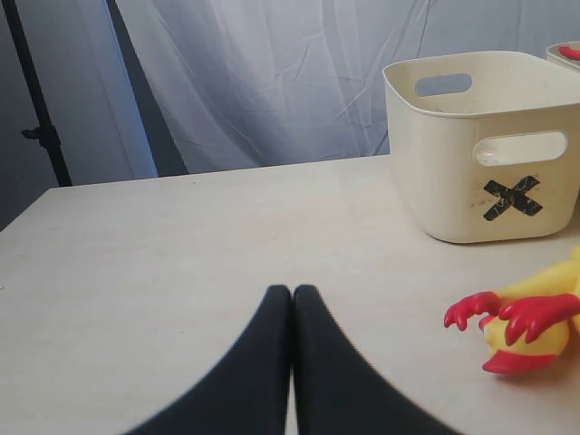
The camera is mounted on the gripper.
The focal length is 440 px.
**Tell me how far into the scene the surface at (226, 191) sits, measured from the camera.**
Estimated at 63.9 cm.

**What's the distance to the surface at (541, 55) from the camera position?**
Its depth is about 74.6 cm.

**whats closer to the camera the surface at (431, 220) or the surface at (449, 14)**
The closer one is the surface at (431, 220).

